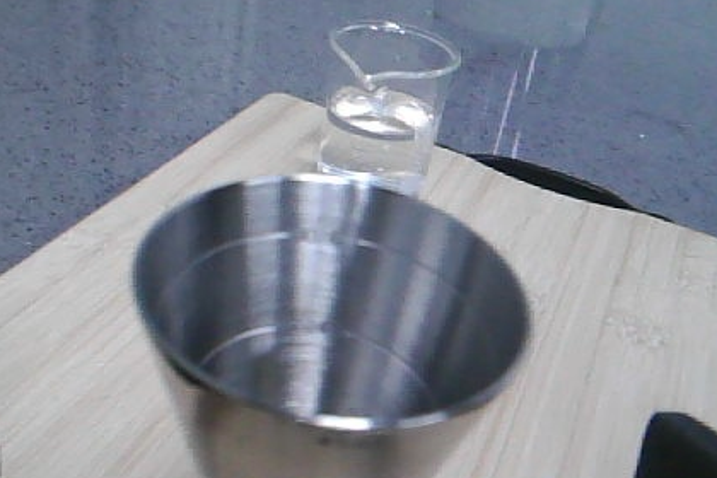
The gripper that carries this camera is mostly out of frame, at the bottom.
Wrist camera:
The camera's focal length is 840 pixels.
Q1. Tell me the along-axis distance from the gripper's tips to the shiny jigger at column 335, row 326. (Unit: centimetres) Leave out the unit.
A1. 1.9

